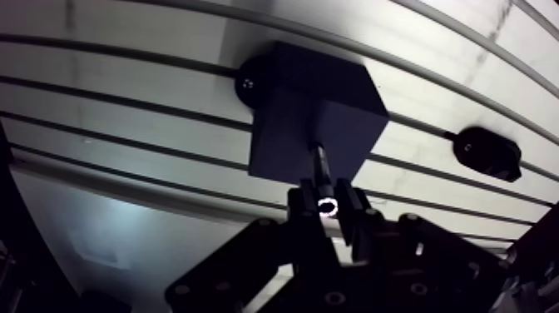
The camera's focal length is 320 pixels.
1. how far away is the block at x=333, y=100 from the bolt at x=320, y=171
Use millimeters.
42 mm
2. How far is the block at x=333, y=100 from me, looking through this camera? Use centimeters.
18.3 cm
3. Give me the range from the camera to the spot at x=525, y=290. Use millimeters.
2770 mm
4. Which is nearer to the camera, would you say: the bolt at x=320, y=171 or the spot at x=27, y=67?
the bolt at x=320, y=171
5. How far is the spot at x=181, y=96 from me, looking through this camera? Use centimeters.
26.2 cm
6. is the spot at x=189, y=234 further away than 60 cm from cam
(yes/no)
no
